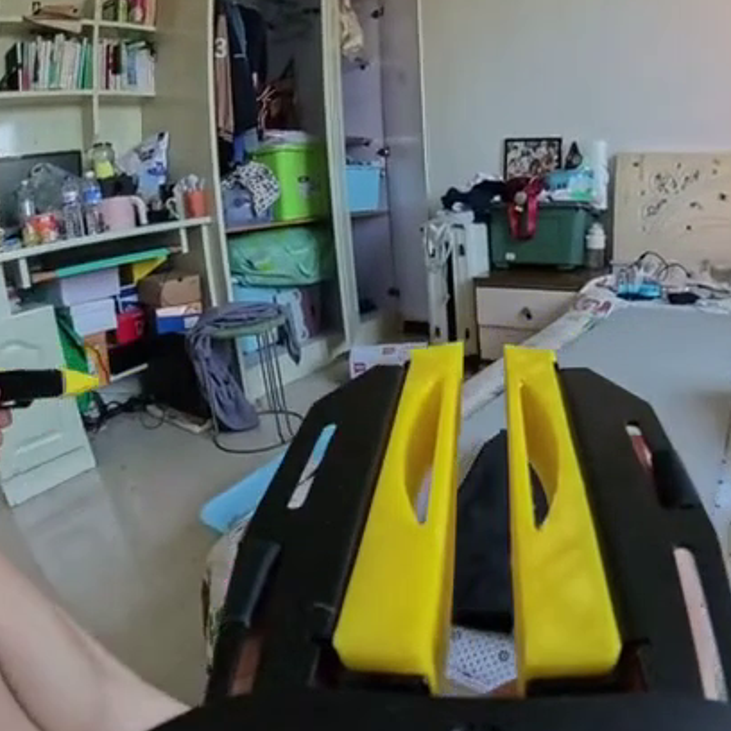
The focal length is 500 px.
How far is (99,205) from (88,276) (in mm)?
610

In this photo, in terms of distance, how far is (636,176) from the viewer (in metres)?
3.697

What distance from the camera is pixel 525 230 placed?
12.889ft

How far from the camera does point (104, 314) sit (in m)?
3.960

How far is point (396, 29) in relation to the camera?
15.429ft

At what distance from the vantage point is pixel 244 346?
13.396 ft

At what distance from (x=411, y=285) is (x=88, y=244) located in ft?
10.557

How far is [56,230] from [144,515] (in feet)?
6.703

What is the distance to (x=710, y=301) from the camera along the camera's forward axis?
2747mm

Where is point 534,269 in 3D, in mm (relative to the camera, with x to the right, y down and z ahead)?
(1424, -832, 4086)

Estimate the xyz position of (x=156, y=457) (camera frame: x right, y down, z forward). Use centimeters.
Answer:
(-157.3, 66.5, 364.7)

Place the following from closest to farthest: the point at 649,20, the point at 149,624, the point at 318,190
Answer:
the point at 149,624 → the point at 649,20 → the point at 318,190

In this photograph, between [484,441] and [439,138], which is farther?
[439,138]

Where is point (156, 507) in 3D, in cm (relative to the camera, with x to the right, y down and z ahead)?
(-132.4, 85.8, 300.5)

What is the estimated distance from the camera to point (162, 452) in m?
3.715

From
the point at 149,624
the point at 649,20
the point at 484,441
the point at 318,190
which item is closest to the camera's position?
the point at 484,441

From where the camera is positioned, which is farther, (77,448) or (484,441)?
(77,448)

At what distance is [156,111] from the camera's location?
13.484ft

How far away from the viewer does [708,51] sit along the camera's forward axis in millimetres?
3040

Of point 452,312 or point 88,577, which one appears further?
point 452,312

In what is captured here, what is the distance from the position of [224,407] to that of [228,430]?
20.6 centimetres

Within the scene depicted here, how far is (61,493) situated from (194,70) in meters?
3.324

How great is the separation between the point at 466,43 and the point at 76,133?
3698 mm
